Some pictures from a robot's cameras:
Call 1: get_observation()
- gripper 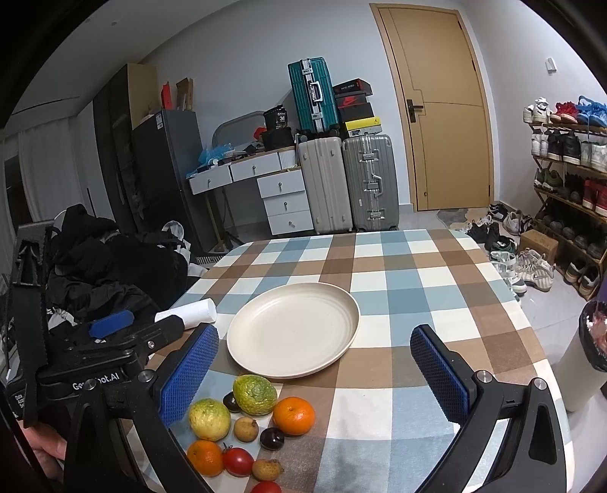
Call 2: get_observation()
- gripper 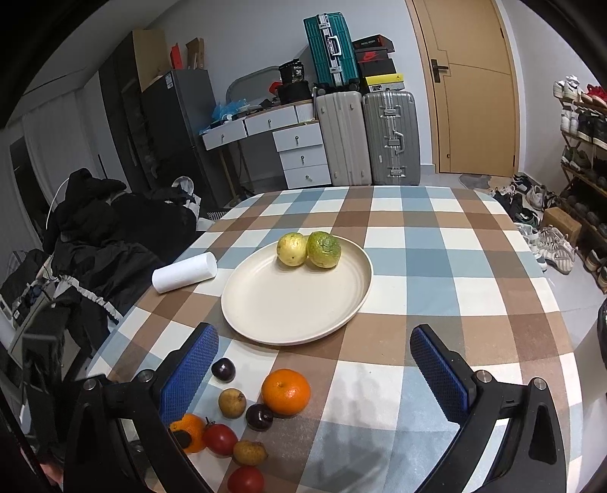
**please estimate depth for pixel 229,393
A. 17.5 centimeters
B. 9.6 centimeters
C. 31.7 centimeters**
A

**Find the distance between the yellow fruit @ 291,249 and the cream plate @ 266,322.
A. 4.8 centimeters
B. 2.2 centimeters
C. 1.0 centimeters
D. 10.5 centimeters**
D

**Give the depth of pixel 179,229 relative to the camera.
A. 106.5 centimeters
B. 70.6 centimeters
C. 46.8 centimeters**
B

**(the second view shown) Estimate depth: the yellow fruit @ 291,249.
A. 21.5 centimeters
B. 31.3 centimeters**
B

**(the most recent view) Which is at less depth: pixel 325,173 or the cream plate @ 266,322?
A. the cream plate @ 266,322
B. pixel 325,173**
A

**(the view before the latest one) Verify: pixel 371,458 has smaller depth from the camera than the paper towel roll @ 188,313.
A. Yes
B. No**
A

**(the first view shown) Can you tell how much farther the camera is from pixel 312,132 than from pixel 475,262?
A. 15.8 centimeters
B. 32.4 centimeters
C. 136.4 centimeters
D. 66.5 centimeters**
C

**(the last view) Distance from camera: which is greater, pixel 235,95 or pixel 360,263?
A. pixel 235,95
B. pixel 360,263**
A

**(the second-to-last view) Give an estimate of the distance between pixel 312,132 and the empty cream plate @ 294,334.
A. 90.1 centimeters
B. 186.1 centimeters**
B

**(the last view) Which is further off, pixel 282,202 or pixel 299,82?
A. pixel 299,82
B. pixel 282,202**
A

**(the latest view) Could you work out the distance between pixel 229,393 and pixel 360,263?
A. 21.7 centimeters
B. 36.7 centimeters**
A

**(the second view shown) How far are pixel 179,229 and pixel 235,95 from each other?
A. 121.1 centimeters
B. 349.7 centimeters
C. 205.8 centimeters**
C

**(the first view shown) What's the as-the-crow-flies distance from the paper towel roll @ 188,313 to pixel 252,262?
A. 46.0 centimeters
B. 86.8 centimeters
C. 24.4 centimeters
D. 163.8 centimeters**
C

